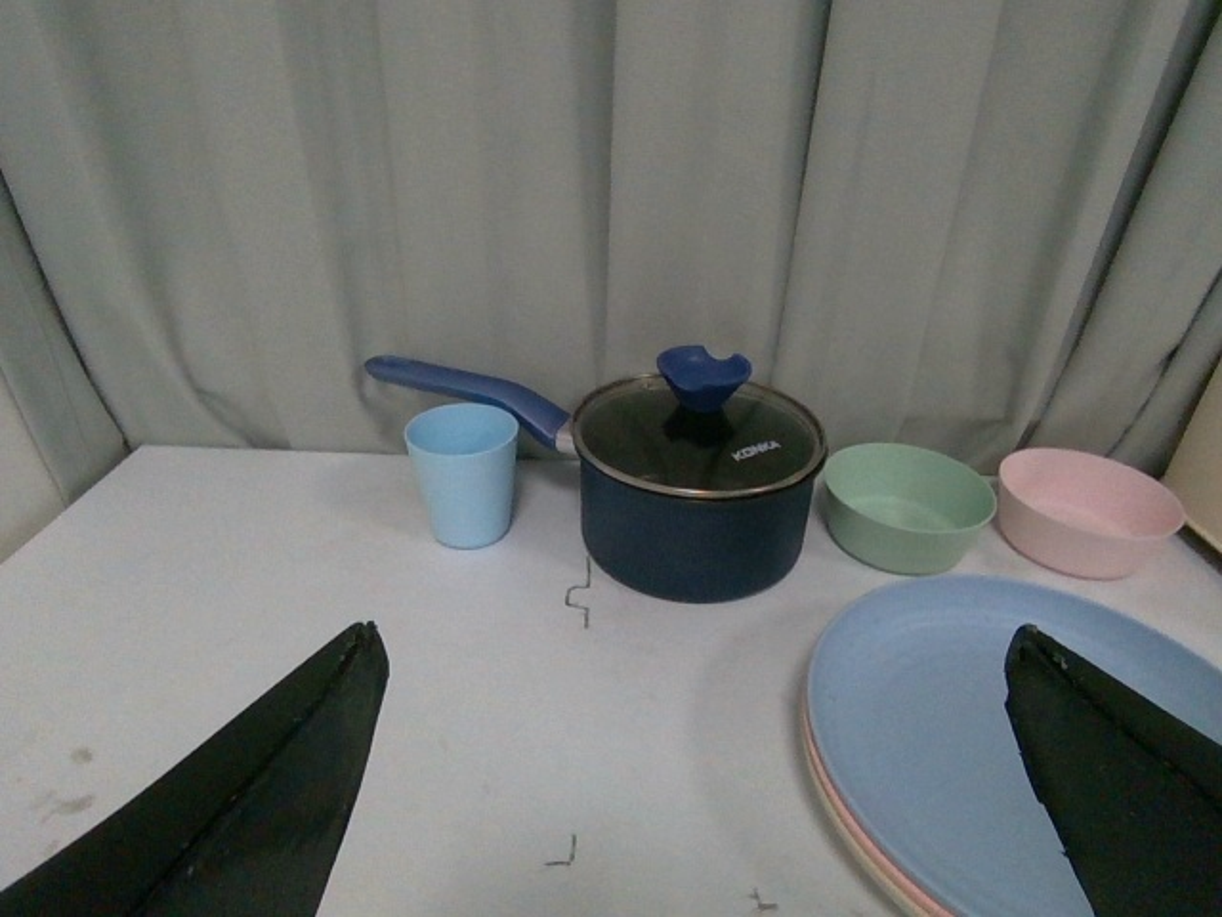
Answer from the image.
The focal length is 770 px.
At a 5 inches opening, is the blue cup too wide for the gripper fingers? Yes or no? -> No.
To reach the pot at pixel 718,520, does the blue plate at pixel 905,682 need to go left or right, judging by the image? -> Left.
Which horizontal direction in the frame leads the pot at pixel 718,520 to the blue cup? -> Left.
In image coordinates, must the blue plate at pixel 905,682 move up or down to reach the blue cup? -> Up.
